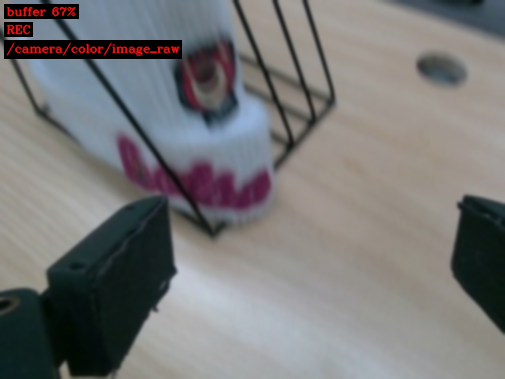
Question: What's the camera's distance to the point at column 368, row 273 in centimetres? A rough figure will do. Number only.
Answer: 21

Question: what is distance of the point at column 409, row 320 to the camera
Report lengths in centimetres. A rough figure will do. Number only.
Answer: 19

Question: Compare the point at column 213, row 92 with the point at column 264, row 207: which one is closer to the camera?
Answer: point at column 213, row 92

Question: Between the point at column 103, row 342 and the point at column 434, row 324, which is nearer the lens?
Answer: point at column 103, row 342

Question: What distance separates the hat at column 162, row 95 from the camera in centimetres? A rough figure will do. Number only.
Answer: 19

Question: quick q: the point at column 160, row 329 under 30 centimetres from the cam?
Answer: Yes

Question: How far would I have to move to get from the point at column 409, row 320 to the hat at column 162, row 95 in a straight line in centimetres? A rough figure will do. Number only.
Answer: 19

